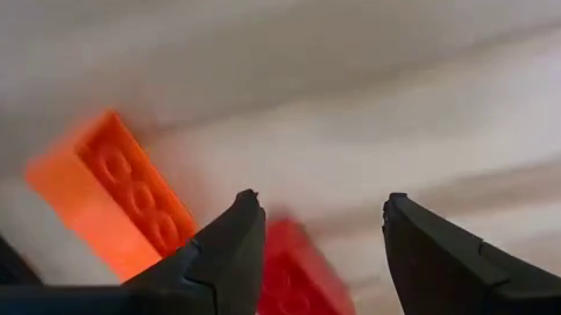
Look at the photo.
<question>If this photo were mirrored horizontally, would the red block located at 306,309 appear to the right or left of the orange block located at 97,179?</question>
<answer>Left.</answer>
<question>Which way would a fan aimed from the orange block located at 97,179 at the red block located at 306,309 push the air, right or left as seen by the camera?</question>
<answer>Right.</answer>
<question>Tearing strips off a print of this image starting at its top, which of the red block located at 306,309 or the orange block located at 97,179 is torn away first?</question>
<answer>The orange block.</answer>
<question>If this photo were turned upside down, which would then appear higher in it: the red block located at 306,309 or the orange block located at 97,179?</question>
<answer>The red block.</answer>
